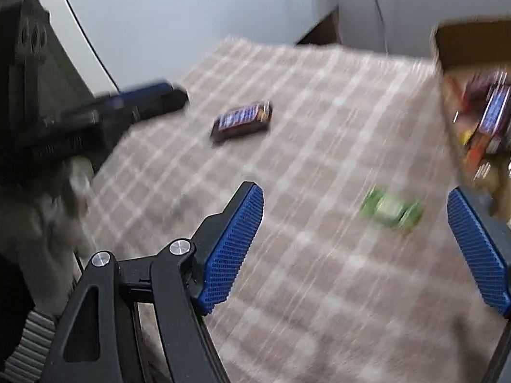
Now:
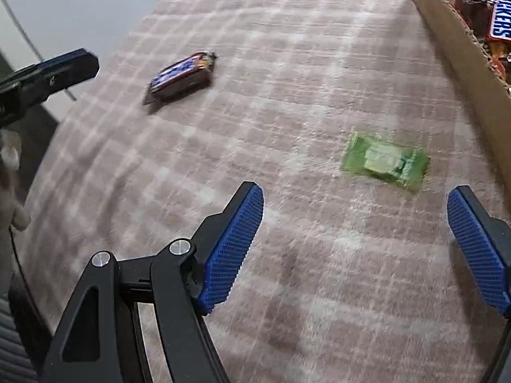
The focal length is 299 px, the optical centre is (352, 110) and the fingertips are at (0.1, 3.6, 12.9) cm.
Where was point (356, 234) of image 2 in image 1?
[362, 257]
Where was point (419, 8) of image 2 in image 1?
[438, 86]
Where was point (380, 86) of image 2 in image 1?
[398, 151]
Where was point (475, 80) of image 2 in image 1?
[461, 160]
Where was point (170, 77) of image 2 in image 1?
[234, 123]
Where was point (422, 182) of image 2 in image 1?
[415, 227]
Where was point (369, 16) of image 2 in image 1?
[398, 88]
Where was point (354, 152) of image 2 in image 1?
[371, 199]
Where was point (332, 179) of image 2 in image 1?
[352, 218]
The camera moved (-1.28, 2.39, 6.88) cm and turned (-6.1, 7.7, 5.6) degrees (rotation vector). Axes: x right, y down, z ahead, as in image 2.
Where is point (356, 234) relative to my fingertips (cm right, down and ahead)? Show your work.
Same point in image 1: (362, 257)
Lens distortion: too large to triangulate
Estimated depth ≈ 14.4 cm
Right of the camera ≈ 0.2 cm
Down from the camera ≈ 6.4 cm
Offset = (right, down, depth) - fingertips = (0.2, 6.4, 14.4) - (0.1, 3.6, 12.9) = (0.1, 2.8, 1.5) cm
Between the fingers? no
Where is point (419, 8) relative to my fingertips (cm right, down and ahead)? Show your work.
Same point in image 1: (438, 86)
Lens distortion: too large to triangulate
Estimated depth ≈ 24.7 cm
Right of the camera ≈ 5.8 cm
Down from the camera ≈ -8.9 cm
Offset = (right, down, depth) - fingertips = (5.8, -8.9, 24.7) - (0.1, 3.6, 12.9) = (5.7, -12.5, 11.8) cm
Between the fingers? no
